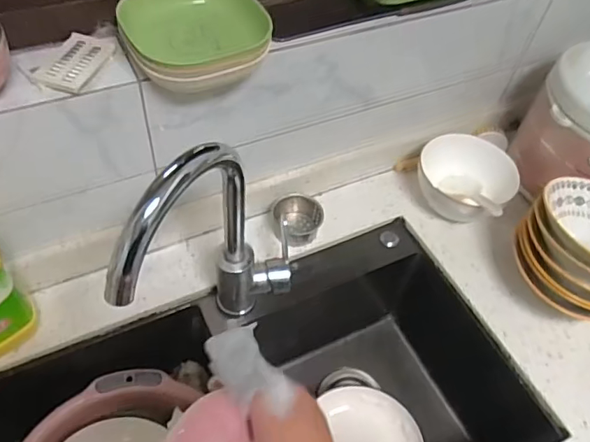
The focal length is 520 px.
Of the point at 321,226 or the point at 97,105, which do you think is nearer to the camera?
the point at 97,105

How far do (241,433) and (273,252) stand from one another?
1.265ft

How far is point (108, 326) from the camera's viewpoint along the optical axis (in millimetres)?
679

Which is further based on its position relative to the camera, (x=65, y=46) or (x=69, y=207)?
(x=69, y=207)

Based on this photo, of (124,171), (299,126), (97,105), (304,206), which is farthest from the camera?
(304,206)

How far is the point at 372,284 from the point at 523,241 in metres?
0.312

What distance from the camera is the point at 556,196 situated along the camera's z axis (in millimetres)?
695

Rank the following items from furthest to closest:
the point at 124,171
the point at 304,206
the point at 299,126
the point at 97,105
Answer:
the point at 304,206 > the point at 299,126 > the point at 124,171 > the point at 97,105

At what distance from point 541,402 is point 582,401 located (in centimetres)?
5.2

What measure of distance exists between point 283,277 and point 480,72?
46.5 centimetres

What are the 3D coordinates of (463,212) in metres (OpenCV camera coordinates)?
(0.252, -0.013, 0.778)

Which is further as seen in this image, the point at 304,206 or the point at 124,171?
the point at 304,206

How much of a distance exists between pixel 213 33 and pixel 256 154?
0.175 meters

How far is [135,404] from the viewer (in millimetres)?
691

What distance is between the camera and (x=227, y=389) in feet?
1.315

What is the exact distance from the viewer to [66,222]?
64.3cm

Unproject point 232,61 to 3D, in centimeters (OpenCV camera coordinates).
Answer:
(-6.5, -16.4, 53.6)

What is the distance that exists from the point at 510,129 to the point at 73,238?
2.496 feet

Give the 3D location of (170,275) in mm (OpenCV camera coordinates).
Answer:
(-171, 75, 714)

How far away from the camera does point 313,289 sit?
2.564 ft

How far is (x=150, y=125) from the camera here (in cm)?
58.6

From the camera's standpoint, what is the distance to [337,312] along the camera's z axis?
3.027 feet

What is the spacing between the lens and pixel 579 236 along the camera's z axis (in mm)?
676
